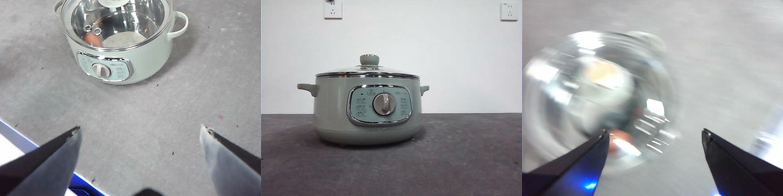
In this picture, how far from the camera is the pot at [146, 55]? About 44.4 cm.
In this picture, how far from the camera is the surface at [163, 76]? About 53.5 cm.
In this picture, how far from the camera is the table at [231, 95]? About 49.1 cm.
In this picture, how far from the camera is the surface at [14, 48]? About 62.6 cm.
